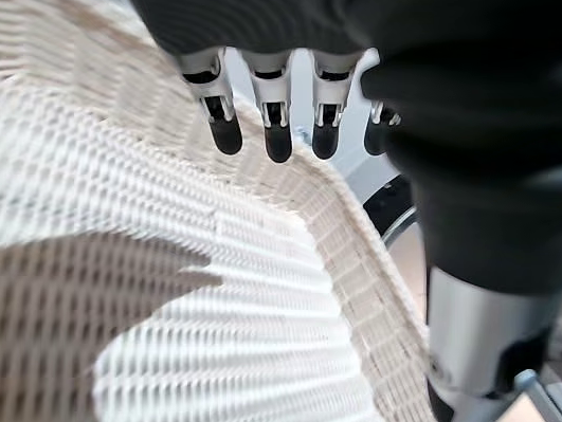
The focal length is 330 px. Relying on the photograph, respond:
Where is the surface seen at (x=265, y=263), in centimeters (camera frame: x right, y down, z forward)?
(-1.2, 4.1, 25.4)

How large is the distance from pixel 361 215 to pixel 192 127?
183mm

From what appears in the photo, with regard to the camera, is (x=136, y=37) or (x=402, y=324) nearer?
(x=136, y=37)

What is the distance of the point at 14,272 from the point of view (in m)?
0.124

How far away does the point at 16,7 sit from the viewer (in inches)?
6.08

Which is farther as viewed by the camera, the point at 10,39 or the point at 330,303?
the point at 330,303

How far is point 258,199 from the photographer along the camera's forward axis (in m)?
0.295

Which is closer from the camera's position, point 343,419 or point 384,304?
point 343,419

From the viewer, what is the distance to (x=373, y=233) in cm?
32.6

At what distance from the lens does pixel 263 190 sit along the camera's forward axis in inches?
11.99

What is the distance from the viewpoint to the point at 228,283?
0.215 metres

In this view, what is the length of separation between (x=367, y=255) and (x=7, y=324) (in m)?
0.273

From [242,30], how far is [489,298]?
0.076 m

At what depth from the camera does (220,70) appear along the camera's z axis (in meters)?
0.123

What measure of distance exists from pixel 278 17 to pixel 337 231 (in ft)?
0.925

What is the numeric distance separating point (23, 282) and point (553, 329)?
0.164 metres

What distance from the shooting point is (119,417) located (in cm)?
12.2

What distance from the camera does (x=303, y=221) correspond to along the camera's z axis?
0.333 meters

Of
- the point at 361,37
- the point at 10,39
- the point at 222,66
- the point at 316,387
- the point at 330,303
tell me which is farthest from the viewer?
the point at 330,303

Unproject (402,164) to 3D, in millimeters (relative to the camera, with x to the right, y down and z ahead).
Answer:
(23, -9, 63)

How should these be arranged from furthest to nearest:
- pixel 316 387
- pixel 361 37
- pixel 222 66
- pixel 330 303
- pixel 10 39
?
pixel 330 303, pixel 316 387, pixel 10 39, pixel 222 66, pixel 361 37

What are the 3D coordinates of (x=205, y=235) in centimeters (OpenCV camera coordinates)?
(-5.1, 1.7, 22.5)

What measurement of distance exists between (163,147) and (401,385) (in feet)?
0.863
